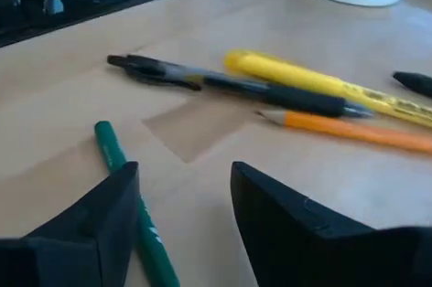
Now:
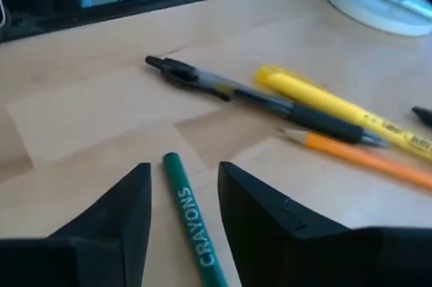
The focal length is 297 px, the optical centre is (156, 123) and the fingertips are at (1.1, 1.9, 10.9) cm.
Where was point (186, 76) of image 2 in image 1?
[152, 71]
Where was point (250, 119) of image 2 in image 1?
[223, 106]
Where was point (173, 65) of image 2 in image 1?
[138, 62]
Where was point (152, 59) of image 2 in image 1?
[115, 59]
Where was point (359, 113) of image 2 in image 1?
[338, 85]
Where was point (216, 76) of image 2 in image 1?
[184, 67]
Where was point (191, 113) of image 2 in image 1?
[161, 108]
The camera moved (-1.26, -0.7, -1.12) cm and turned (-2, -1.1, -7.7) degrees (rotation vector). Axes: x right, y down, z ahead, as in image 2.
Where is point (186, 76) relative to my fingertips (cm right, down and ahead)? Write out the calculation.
Match in image 1: (152, 71)
Lens distortion: small
Corrected for the turn = (152, 71) rotated by (2, 1.1, 7.7) degrees = (165, 61)
Parallax in x = 165 - 186 = -21 px
Pixels from centre = 165 - 156 = 9 px
Depth = (focal length × move right - pixels from centre × move ahead) / parallax = (297 × (-1.26) - 9 × (-1.12)) / (-21) = (-374.22 - (-10.08)) / (-21) = -364.14 / (-21) = 17.3 cm
Right of the camera = (x - centre x) × depth / focal length = (186 - 156) × 17.3 / 297 = 1.7 cm
Down from the camera = (y - centre y) × depth / focal length = (76 - 123) × 17.3 / 297 = -2.7 cm
From the fingertips = (right, down, depth) - fingertips = (1.7, -2.7, 17.3) - (1.1, 1.9, 10.9) = (0.6, -4.6, 6.4) cm
Is that point where the fingertips would close? no
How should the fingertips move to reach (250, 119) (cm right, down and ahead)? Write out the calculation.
Match in image 1: (223, 106)
Lens distortion: small
Corrected for the turn = (223, 106) rotated by (2, 1.1, 7.7) degrees = (232, 105)
Parallax in x = 232 - 250 = -18 px
Pixels from centre = 232 - 156 = 76 px
Depth = (focal length × move right - pixels from centre × move ahead) / parallax = (297 × (-1.26) - 76 × (-1.12)) / (-18) = (-374.22 - (-85.12)) / (-18) = -289.1 / (-18) = 16.1 cm
Right of the camera = (x - centre x) × depth / focal length = (250 - 156) × 16.1 / 297 = 5.1 cm
Down from the camera = (y - centre y) × depth / focal length = (119 - 123) × 16.1 / 297 = -0.2 cm
From the fingertips = (right, down, depth) - fingertips = (5.1, -0.2, 16.1) - (1.1, 1.9, 10.9) = (4.0, -2.1, 5.2) cm
Is that point where the fingertips would close? no
